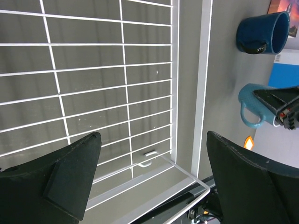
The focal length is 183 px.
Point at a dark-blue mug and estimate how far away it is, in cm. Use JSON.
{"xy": [261, 32], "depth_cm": 40.0}
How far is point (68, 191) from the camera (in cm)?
9.4
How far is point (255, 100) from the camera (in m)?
0.419
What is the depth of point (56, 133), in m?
0.252
